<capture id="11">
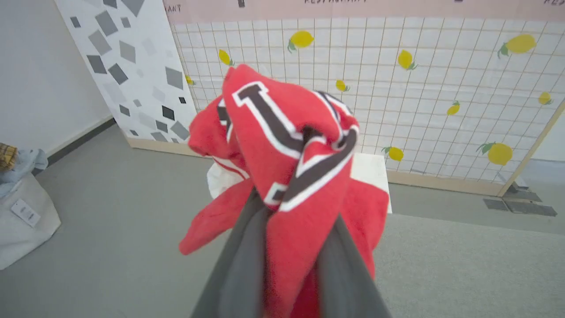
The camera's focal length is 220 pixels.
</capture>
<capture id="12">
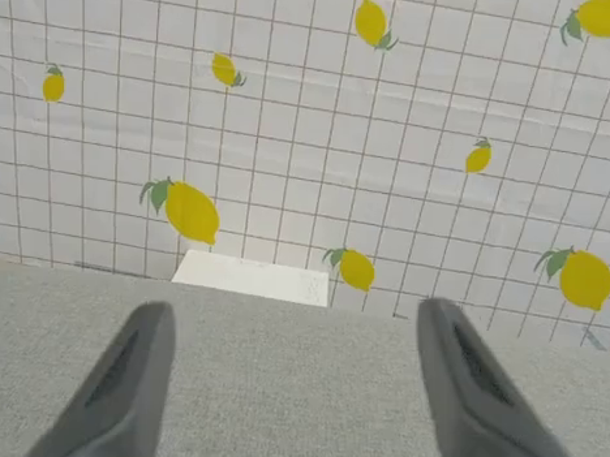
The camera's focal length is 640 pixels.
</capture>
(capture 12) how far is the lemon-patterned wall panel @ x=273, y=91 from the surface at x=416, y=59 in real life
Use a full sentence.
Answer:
From the surface at x=416, y=59 to the lemon-patterned wall panel @ x=273, y=91 it is 19.2 cm.
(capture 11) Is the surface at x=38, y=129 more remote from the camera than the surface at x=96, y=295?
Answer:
Yes.
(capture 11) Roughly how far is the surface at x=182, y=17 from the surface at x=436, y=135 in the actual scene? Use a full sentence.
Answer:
The segment joining the surface at x=182, y=17 and the surface at x=436, y=135 has a length of 97.3 cm.
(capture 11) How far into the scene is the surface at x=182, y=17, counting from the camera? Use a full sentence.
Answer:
The camera is separated from the surface at x=182, y=17 by 73.2 cm.
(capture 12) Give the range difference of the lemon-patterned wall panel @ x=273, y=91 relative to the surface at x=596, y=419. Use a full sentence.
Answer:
Along the optical axis, the lemon-patterned wall panel @ x=273, y=91 lies beyond the surface at x=596, y=419 by 51.6 cm.
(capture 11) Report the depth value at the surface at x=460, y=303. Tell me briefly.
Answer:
The depth of the surface at x=460, y=303 is 26.1 cm.
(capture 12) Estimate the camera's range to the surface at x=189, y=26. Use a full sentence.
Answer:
From the look of it, the surface at x=189, y=26 is 85.3 cm from the camera.
